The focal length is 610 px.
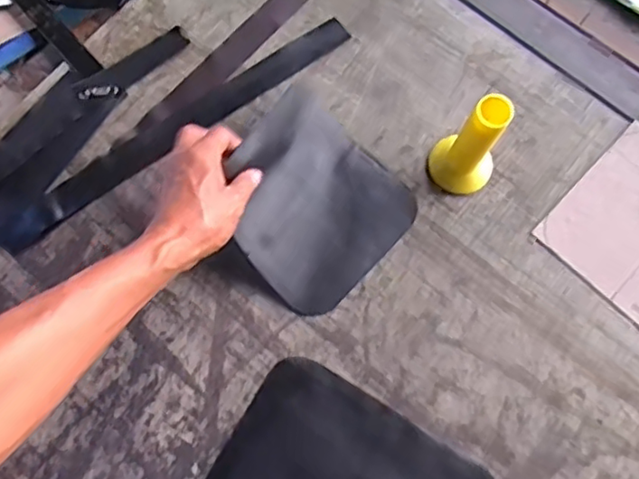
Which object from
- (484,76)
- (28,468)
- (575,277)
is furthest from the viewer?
(484,76)

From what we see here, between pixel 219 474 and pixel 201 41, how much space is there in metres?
0.440

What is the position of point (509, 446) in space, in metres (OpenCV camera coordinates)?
(0.168, 0.183, 0.551)

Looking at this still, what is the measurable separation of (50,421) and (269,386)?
201mm

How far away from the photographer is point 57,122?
614mm

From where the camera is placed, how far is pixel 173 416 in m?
0.550

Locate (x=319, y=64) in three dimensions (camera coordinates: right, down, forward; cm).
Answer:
(0.0, -18.5, 65.0)

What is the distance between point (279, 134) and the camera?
0.568 m

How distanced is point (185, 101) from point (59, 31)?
173 mm

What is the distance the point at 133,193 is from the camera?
1.983 feet

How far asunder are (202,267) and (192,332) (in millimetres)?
62

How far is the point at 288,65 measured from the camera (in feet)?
2.133

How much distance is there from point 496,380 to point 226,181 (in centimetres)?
30.4

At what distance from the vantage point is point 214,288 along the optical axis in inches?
22.80

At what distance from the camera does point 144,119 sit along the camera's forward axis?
63.1cm

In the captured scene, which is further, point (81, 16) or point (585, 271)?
point (81, 16)

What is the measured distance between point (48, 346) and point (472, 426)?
0.370 m

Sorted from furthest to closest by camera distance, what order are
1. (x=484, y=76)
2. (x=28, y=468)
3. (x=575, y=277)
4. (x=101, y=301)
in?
1. (x=484, y=76)
2. (x=575, y=277)
3. (x=28, y=468)
4. (x=101, y=301)

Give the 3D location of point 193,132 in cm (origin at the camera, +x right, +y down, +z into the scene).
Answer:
(-10.8, -9.2, 52.2)

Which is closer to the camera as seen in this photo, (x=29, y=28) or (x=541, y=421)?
(x=541, y=421)

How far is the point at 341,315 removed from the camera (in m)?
0.577

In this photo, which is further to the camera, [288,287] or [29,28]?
[29,28]

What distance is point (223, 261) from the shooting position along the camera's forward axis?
1.922 ft
